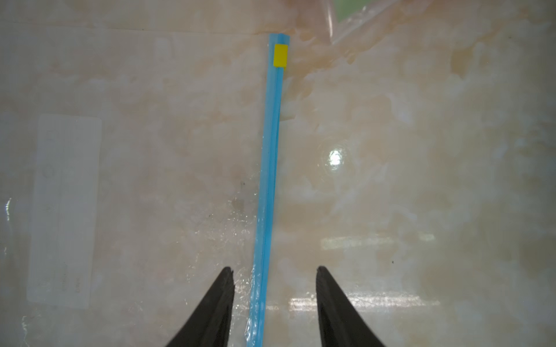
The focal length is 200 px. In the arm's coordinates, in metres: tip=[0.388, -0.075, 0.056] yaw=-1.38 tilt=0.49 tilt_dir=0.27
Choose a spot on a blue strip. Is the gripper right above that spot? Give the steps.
Blue strip: pixel (275, 74)
Spot straight below the gripper: (278, 244)
Gap right in the image ~ -0.001 m
Gap up in the image ~ 0.114 m
Image right, in the arm's axes = (cos(yaw), sin(yaw)) = (cos(-1.38), sin(-1.38)) = (0.190, -0.982)
Image up, in the arm's axes = (-sin(yaw), cos(yaw)) = (0.982, 0.190)
Move = gap right * image right + gap up * image up = -0.001 * (0.190, -0.982) + 0.114 * (0.982, 0.190) = (0.112, 0.023) m
New position = tip + move = (0.388, -0.075) + (0.112, 0.023) = (0.500, -0.052) m
Distance to move = sqrt(0.112**2 + 0.023**2) = 0.114 m
Lined up (within 0.02 m)? 0.114 >= 0.02, so no
